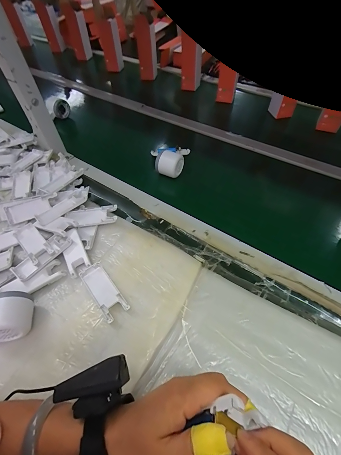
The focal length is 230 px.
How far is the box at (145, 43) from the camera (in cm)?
90.3
